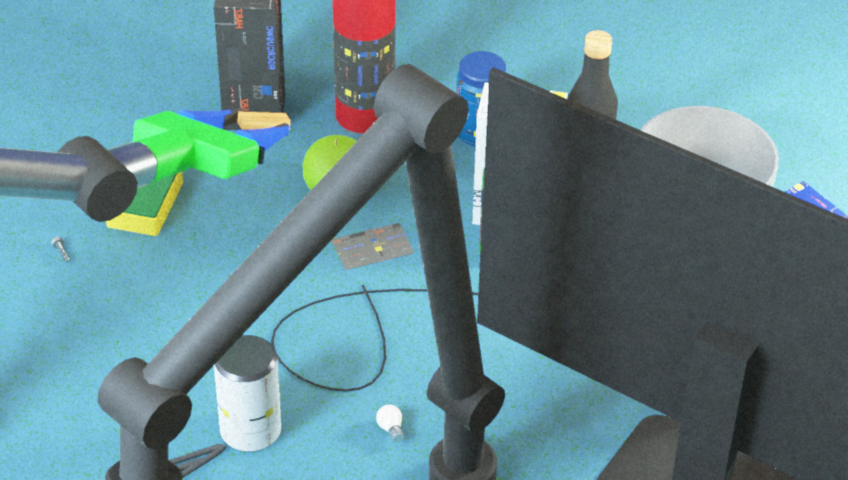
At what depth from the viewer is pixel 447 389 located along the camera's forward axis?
1998 mm

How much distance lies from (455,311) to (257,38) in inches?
25.65

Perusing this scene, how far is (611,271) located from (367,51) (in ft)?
1.939

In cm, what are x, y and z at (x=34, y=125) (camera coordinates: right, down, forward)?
(-49.1, -14.4, 251.3)

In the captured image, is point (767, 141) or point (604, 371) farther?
point (767, 141)

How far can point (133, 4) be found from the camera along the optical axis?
2.688 m

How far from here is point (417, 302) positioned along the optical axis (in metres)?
2.306

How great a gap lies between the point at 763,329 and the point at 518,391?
408 millimetres

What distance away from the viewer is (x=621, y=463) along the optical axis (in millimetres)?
2130

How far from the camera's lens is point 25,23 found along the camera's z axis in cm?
265.6

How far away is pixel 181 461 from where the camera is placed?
213.2cm

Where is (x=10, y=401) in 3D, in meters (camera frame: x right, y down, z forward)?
(-0.455, 0.178, 2.193)

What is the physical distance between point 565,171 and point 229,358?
42.7 centimetres

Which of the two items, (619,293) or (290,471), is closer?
(619,293)

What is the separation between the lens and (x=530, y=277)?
2025 millimetres

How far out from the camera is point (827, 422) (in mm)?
1904
